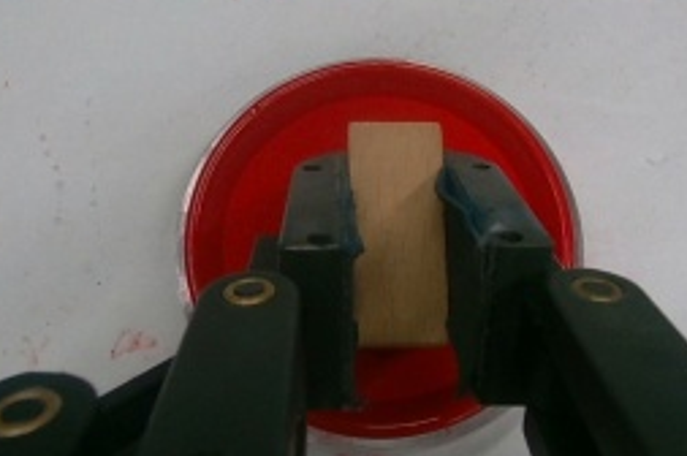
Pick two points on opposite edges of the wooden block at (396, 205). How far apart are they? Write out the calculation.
True size ≈ 3.9 cm
Endpoints: (394, 124), (402, 347)
Apparent size = √((402 - 394)² + (347 - 124)²) = 223 px
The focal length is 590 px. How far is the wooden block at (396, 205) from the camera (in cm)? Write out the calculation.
Depth = focal length · true size / apparent size = 590 · 3.9 / 223 = 10.3 cm
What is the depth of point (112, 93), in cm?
13.8
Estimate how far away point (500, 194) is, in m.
0.094
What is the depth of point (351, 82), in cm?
12.3
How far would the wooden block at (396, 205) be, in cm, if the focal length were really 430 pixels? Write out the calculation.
Depth = focal length · true size / apparent size = 430 · 3.9 / 223 = 7.5 cm
